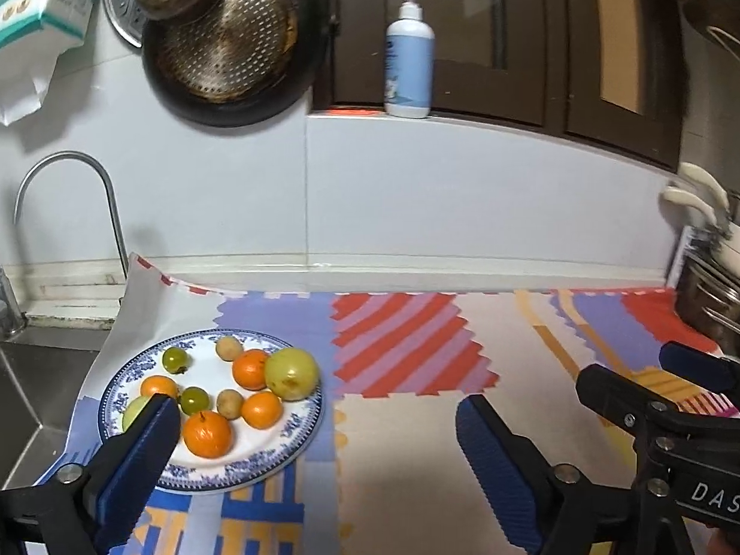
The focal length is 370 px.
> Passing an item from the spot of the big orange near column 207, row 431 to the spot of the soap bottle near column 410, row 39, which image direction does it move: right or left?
right
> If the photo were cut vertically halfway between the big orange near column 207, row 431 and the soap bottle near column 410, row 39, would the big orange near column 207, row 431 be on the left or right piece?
left
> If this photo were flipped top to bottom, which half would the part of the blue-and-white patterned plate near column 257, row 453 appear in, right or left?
left
